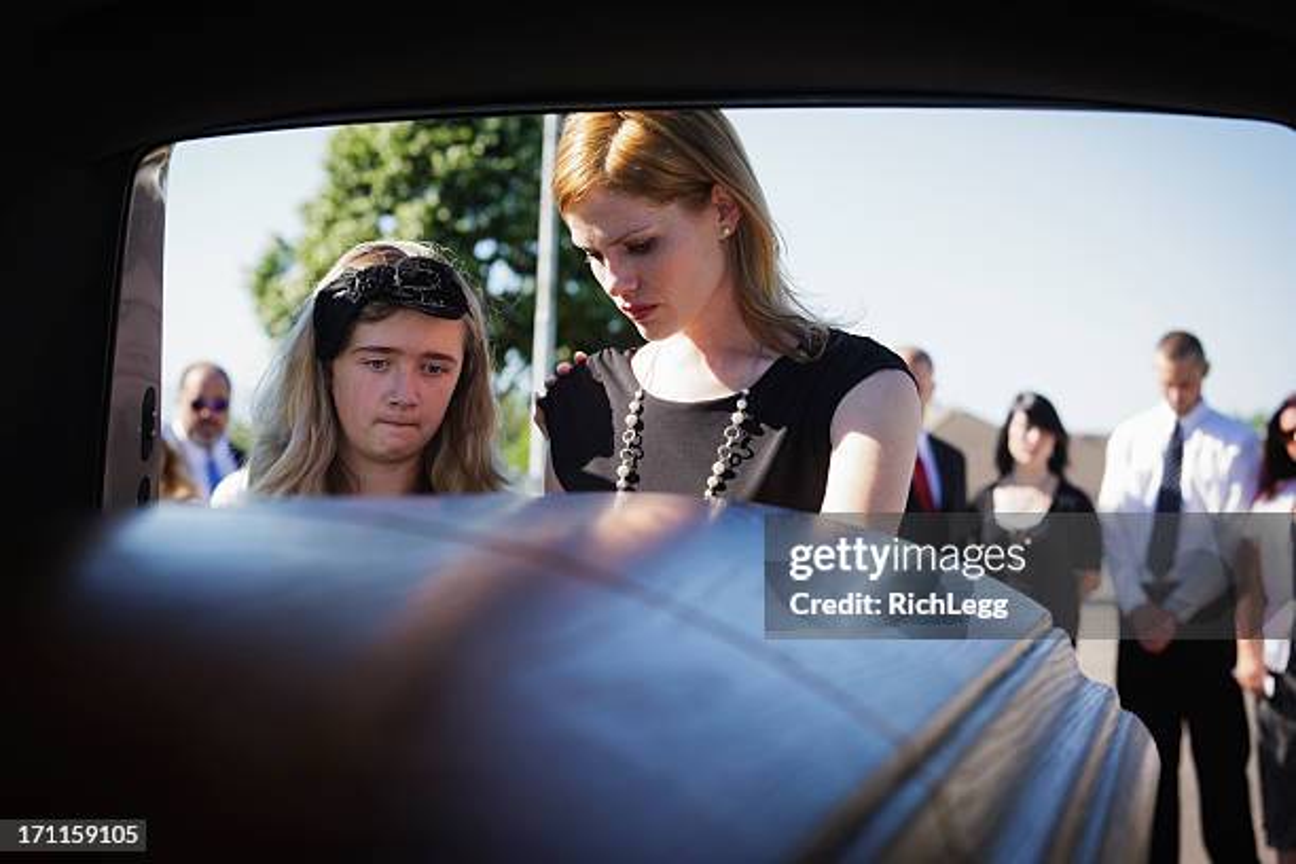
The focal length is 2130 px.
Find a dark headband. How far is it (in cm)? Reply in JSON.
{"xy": [384, 289], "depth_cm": 225.9}
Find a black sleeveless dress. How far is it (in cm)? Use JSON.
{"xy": [702, 424], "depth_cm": 209.7}
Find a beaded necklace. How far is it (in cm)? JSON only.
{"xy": [723, 452], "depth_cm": 206.5}
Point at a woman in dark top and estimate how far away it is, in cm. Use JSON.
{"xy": [710, 335], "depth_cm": 216.7}
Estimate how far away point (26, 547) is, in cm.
127.8
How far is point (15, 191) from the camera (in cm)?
179.9
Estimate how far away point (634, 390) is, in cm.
215.6
